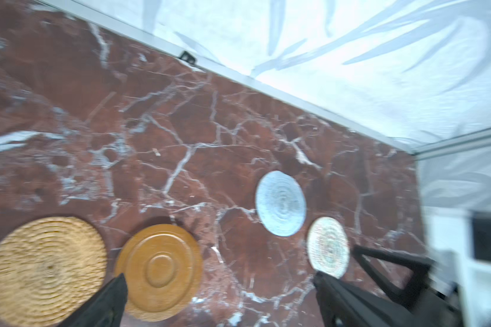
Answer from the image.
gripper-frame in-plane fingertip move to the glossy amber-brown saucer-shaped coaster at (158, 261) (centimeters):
left: 8, down: 12
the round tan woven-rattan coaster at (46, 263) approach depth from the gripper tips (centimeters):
10
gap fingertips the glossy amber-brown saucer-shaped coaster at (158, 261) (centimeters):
20
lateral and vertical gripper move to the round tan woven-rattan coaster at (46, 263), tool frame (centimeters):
left: 19, down: 9
